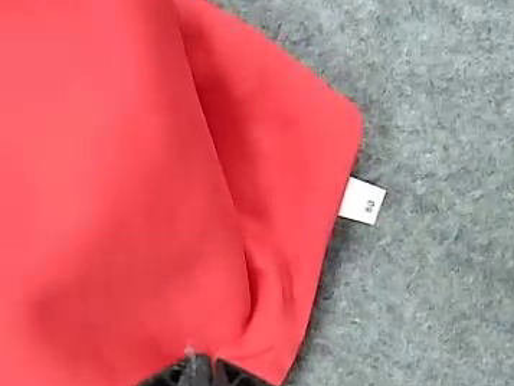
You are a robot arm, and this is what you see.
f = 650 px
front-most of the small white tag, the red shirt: the red shirt
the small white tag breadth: 1.5 cm
